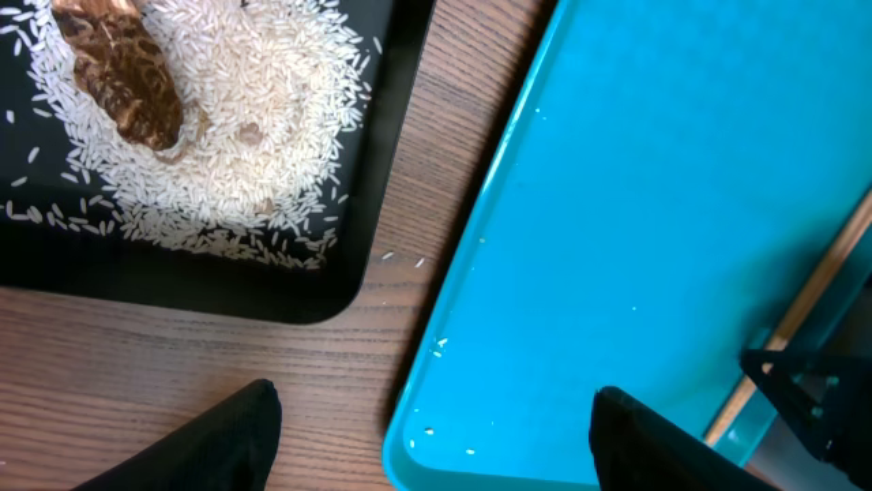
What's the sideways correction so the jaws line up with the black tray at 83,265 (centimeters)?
left 15.0 cm
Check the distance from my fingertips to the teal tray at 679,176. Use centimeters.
around 23.5 cm
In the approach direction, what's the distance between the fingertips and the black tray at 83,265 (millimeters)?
around 93 mm
